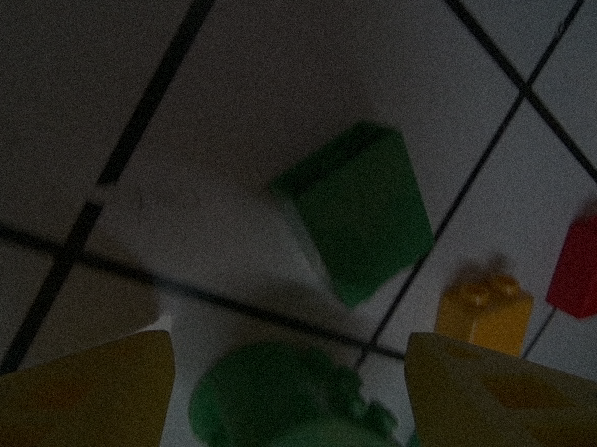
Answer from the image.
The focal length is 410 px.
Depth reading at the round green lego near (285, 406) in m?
0.10

